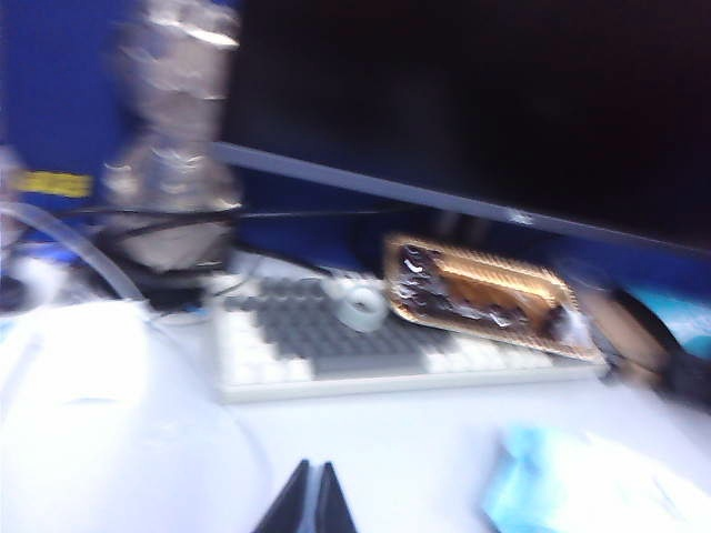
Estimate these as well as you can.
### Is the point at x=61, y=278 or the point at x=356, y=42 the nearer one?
The point at x=356, y=42.

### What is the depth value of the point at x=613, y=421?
~556 millimetres.

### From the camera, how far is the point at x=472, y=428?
~483 millimetres.

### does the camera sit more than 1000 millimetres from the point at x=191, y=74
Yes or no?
No.

